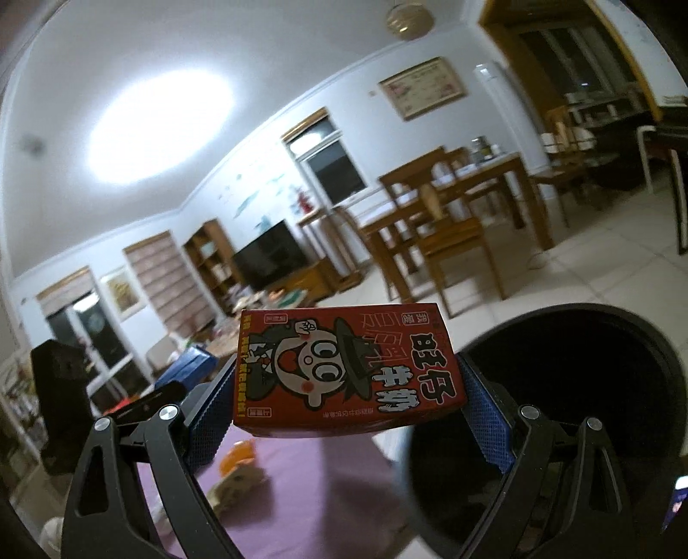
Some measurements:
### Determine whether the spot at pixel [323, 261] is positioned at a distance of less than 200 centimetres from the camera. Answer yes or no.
no

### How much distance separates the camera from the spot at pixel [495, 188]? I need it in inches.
Somewhere near 98.0 inches.

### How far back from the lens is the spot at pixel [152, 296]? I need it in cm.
341.8 centimetres from the camera.

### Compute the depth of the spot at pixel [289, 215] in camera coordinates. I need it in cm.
It's roughly 392.5 centimetres from the lens.

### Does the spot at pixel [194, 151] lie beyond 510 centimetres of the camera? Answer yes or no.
no

